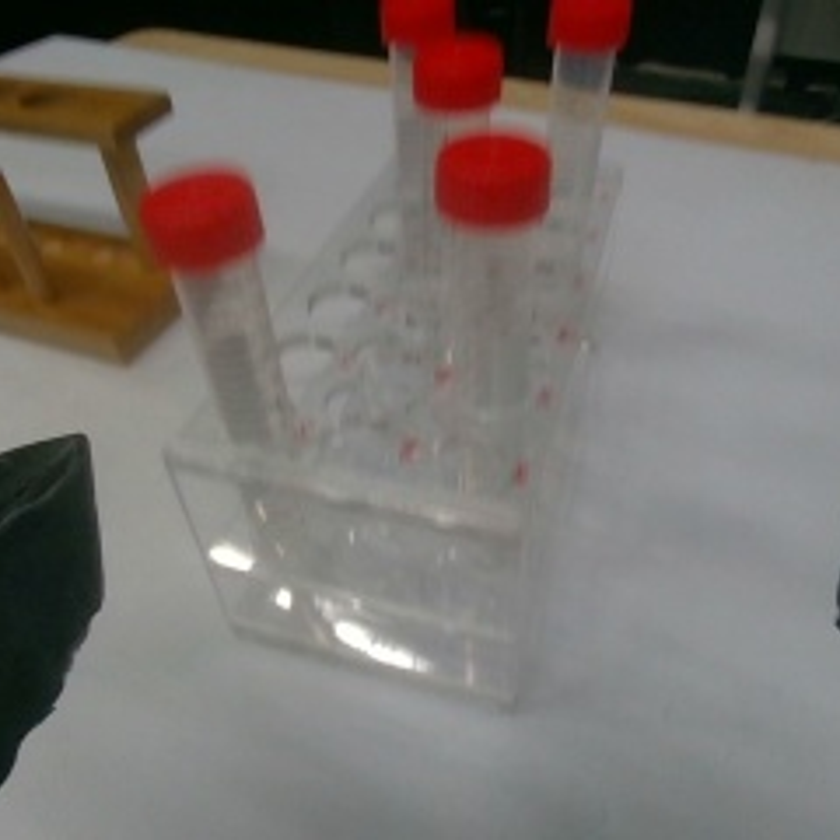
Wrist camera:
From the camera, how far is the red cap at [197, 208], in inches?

Looks like 5.1 in.

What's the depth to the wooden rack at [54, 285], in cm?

32.6 cm, roughly.

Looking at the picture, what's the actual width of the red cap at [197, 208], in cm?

My estimate is 1.9 cm.

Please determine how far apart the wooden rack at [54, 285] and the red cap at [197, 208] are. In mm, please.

~227 mm

